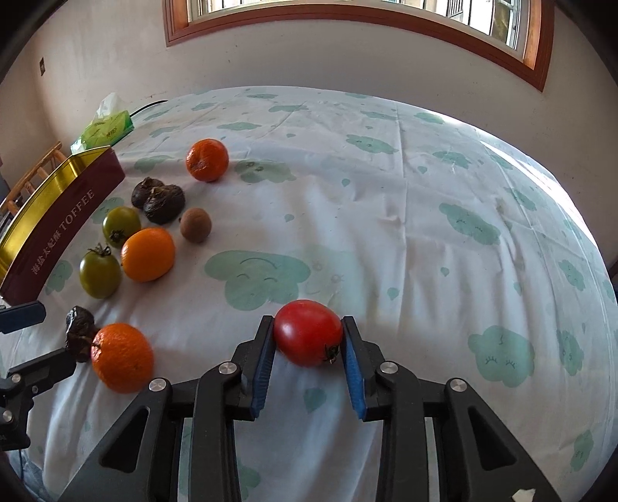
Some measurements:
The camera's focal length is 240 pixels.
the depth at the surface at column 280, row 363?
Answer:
approx. 4.6 in
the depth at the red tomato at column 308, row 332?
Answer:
approx. 3.9 in
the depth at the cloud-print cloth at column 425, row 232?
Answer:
approx. 6.8 in
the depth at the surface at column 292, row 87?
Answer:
approx. 17.1 in
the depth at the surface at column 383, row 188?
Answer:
approx. 7.9 in
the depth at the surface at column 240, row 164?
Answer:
approx. 8.8 in
